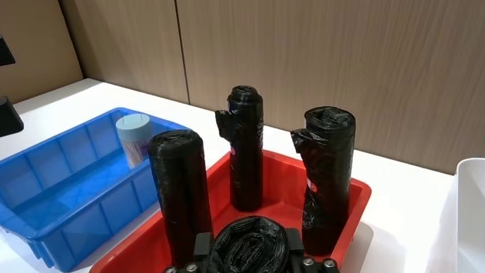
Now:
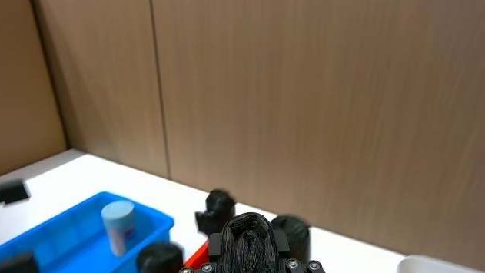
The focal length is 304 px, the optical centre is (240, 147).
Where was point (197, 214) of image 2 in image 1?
[218, 112]
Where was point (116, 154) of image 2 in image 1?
[133, 81]
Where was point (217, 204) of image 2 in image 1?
[242, 100]
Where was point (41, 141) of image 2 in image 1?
[55, 69]
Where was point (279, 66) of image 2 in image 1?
out of view
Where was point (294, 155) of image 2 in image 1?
[329, 64]
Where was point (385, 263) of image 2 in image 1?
[430, 182]
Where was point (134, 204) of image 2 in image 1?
[150, 117]
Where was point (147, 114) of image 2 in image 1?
[162, 30]
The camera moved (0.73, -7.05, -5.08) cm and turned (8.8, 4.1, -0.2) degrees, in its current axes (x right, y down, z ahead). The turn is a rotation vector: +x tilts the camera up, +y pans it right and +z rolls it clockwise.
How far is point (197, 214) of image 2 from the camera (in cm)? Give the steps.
Match in image 1: (218, 112)
Lens distortion: small
With the camera's turn undone = (218, 112) rotated by (-8.8, -4.1, 0.2) degrees = (196, 159)
Shift in y = 159 - 214 = -55 px
Pixels from centre = 159 - 147 = 12 px
Depth = (focal length * move down - pixels from centre * move ahead) / shift = (304 * (-7.05) - 12 * (-5.08)) / (-55) = (-2143.2 - (-60.96)) / (-55) = -2082.24 / (-55) = 37.9 cm
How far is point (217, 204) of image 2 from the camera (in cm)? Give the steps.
Match in image 1: (242, 100)
Lens distortion: small
With the camera's turn undone = (242, 100) rotated by (-8.8, -4.1, 0.2) degrees = (220, 147)
Shift in y = 147 - 204 = -57 px
Pixels from centre = 147 - 147 = 0 px
Depth = (focal length * move down - pixels from centre * move ahead) / shift = (304 * (-7.05) - 0 * (-5.08)) / (-57) = (-2143.2 - 0) / (-57) = -2143.2 / (-57) = 37.6 cm
